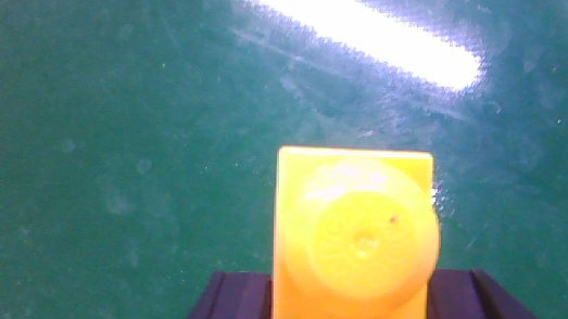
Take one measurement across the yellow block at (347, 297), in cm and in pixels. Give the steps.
Physical span ≈ 2.9 cm
Edge pixels: (274, 296), (424, 300)
Span in pixels = √((424 − 274)² + (300 − 296)²) = 150 px
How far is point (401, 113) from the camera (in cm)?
32.6
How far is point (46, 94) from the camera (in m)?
0.30
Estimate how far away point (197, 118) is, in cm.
30.9
